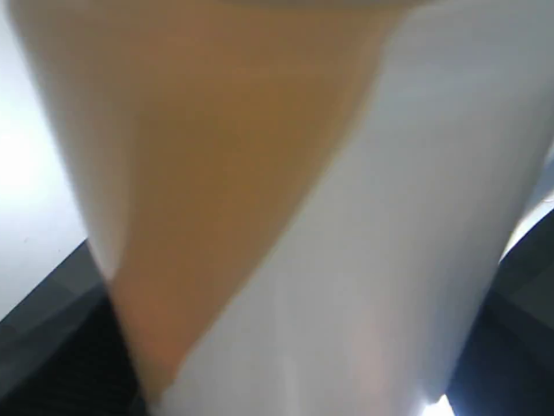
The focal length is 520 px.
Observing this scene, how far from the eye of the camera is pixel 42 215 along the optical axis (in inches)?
17.33

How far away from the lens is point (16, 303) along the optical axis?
0.499m

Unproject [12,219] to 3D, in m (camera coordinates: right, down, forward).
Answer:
(-0.196, 0.008, 0.400)

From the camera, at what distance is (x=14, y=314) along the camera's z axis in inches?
19.94

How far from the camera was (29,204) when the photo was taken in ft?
1.336

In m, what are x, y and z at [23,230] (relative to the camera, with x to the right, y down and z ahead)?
(-0.199, 0.017, 0.424)

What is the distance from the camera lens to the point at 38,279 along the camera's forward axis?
51.1 cm

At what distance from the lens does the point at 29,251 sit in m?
0.456

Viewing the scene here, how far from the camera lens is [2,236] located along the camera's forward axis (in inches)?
15.82

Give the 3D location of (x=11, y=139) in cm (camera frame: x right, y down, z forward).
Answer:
(-16.7, -4.3, 33.7)

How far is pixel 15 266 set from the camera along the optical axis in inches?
17.80

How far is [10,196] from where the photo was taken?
14.87 inches
